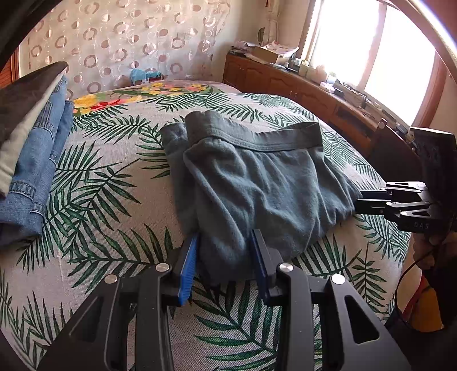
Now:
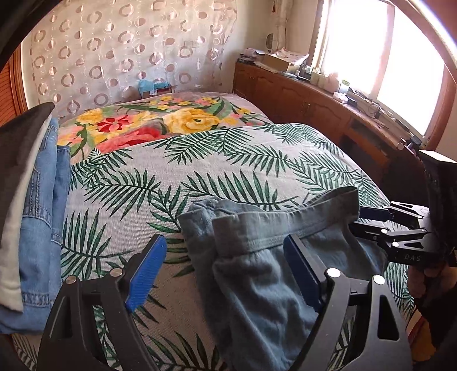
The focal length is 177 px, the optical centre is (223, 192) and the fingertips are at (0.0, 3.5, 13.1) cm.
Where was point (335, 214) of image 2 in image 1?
[301, 143]
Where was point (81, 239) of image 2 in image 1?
[75, 160]
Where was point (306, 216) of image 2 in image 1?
[271, 137]
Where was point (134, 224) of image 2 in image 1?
[124, 146]
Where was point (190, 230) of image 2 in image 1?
[168, 137]
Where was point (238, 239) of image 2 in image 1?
[203, 126]
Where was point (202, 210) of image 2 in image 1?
[179, 123]
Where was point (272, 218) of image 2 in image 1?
[237, 126]
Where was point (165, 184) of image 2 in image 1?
[153, 122]
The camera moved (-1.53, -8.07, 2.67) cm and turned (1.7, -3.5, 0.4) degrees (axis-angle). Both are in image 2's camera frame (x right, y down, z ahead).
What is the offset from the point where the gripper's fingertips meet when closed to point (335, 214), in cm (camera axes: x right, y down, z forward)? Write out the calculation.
Same point in image 1: (301, 143)
Lens distortion: too large to triangulate
Depth ≈ 16.9 cm
Right of the camera ≈ 12.5 cm
Down from the camera ≈ 2.5 cm
From the fingertips = (right, down, depth) - fingertips = (12.5, 2.5, 16.9) - (0.0, 3.5, 13.1) = (12.5, -1.0, 3.8) cm
Would the fingertips close on that exact spot? no
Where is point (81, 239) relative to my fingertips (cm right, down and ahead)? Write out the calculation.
Same point in image 1: (75, 160)
Lens distortion: too large to triangulate
Depth ≈ 13.7 cm
Right of the camera ≈ -15.1 cm
Down from the camera ≈ 5.0 cm
From the fingertips = (right, down, depth) - fingertips = (-15.1, 5.0, 13.7) - (0.0, 3.5, 13.1) = (-15.1, 1.5, 0.6) cm
Would the fingertips close on that exact spot? no
